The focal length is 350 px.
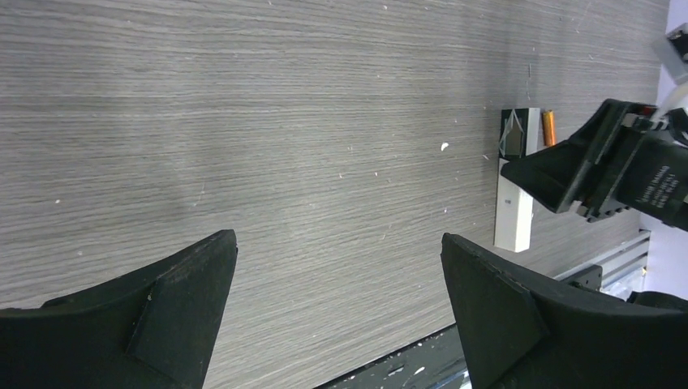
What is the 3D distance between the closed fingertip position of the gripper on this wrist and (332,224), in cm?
12.7

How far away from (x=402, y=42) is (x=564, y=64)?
25.8cm

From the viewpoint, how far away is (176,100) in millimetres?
205

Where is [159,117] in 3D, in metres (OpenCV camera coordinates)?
(-0.107, -0.045, 0.202)

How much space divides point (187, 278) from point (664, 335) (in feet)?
0.350

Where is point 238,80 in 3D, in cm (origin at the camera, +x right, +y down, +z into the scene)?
(-6.7, -7.3, 22.2)

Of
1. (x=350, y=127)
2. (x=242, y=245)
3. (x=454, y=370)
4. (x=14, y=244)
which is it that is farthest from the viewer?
(x=454, y=370)

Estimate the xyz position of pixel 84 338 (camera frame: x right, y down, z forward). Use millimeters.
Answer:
(-47, 26, 63)

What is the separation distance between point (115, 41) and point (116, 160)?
0.063 m

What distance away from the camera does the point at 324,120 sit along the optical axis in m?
0.259

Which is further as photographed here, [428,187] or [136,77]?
[428,187]

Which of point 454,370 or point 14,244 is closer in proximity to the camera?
point 14,244

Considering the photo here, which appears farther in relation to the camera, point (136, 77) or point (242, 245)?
point (242, 245)

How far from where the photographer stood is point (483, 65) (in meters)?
0.344

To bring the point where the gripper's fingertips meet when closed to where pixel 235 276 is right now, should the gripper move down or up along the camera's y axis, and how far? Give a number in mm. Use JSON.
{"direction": "down", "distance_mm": 38}

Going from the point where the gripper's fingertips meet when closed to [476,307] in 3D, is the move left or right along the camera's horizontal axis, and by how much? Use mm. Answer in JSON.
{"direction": "right", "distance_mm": 45}

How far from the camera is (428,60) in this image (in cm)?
30.4

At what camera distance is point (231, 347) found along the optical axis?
246mm

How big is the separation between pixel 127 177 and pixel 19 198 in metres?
0.048

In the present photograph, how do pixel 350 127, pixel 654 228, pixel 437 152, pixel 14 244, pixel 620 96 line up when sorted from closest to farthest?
pixel 14 244 → pixel 350 127 → pixel 437 152 → pixel 620 96 → pixel 654 228

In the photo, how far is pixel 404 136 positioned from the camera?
0.302 metres

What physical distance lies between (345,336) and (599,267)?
46.0cm

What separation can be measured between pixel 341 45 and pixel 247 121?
3.62 inches

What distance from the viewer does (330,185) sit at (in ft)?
0.887

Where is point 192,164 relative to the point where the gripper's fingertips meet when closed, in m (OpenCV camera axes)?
(-0.090, -0.038, 0.066)

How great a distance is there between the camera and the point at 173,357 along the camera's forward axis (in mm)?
96

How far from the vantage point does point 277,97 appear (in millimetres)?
237
